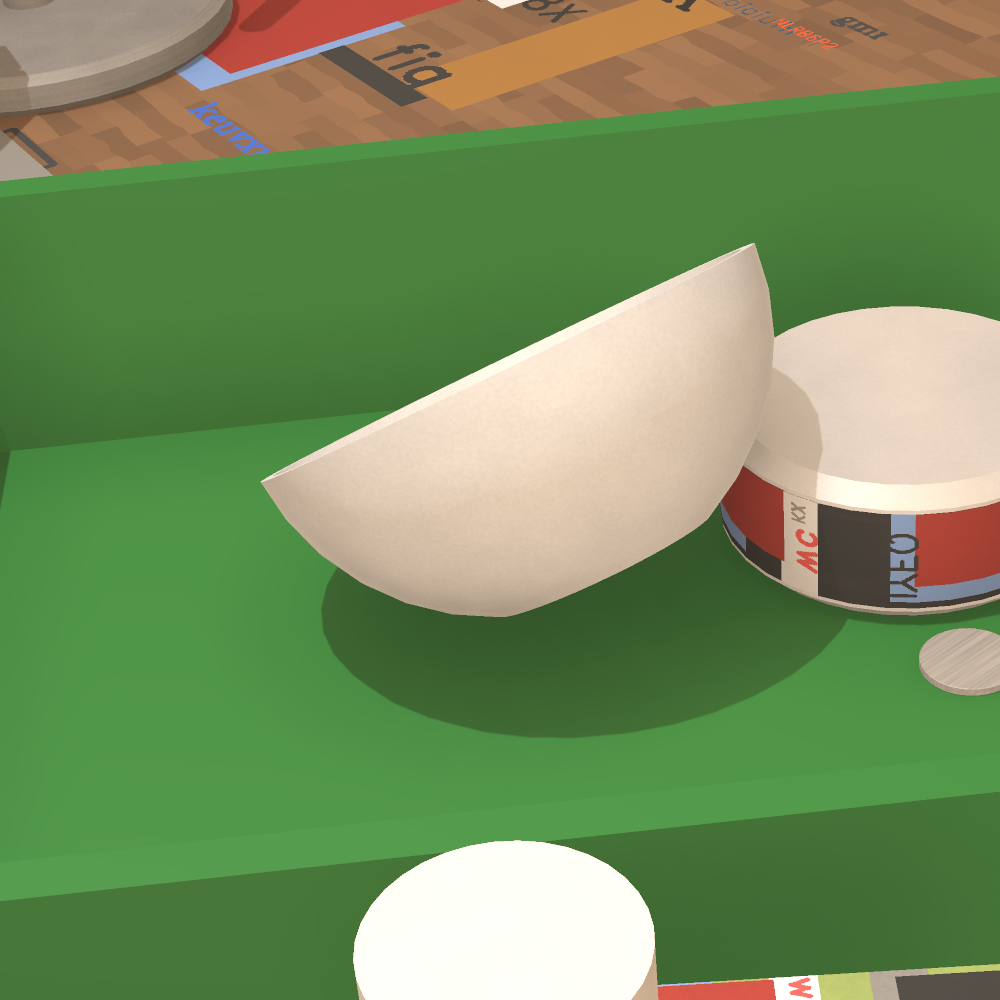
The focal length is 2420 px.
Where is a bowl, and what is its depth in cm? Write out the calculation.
Position in the image: (551, 453)
Edges: (343, 570), (772, 362)
Size in pixels = √((772 − 343)² + (570 − 362)²) = 477 px
True size ≈ 10.0 cm
Depth = focal length × true size / size in pixels = 2420 × 10.0 / 477 = 50.7 cm
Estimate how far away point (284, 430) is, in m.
0.624
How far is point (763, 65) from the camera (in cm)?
79.4
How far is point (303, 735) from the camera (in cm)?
52.1
